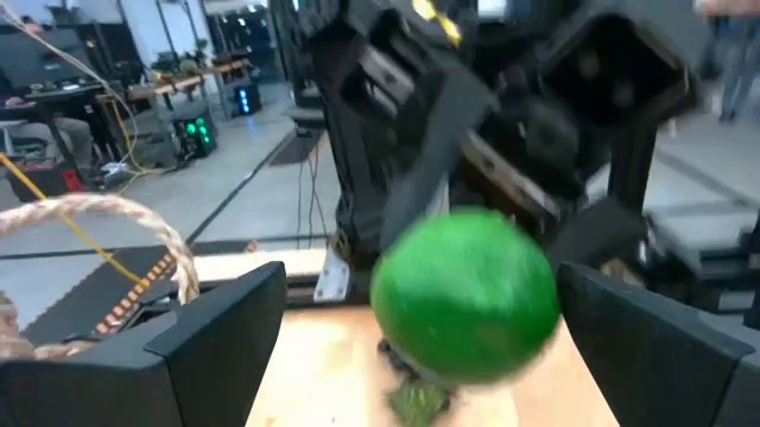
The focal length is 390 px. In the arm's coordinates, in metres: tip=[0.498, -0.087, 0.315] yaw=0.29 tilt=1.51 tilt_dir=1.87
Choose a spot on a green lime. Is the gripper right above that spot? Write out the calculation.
Green lime: at (467, 311)
Spot straight below the gripper: (418, 284)
Error right in the image: about 0.010 m
Error up in the image: about -0.020 m
Image right, in the arm's axes = (cos(yaw), sin(yaw)) = (cos(0.29), sin(0.29)) = (0.958, 0.286)
Image up, in the arm's axes = (-sin(yaw), cos(yaw)) = (-0.286, 0.958)
Move = error right * image right + error up * image up = 0.010 * (0.958, 0.286) + (-0.020) * (-0.286, 0.958) = (0.015, -0.016) m
Target = tip + move = (0.498, -0.087) + (0.015, -0.016) = (0.513, -0.103) m
Distance to move = sqrt(0.015^2 + (-0.016)^2) = 0.022 m
Lined up (within 0.02 m)? 0.022 >= 0.02, so no
